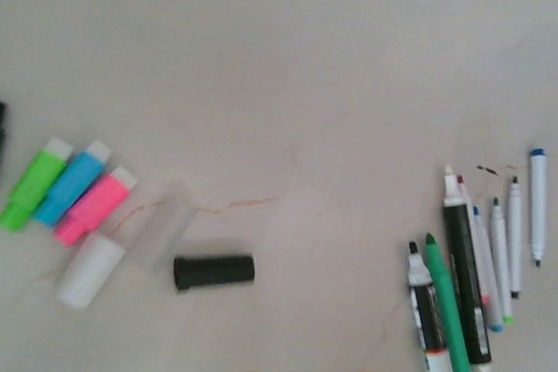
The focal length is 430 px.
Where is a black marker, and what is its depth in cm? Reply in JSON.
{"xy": [463, 263], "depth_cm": 27.3}
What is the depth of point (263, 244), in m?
0.227
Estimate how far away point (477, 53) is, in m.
0.299
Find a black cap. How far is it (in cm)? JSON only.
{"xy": [220, 269], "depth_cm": 20.4}
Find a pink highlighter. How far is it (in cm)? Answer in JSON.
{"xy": [110, 190], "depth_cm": 18.5}
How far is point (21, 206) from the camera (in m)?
0.171
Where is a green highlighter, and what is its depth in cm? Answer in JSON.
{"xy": [29, 192], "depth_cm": 17.1}
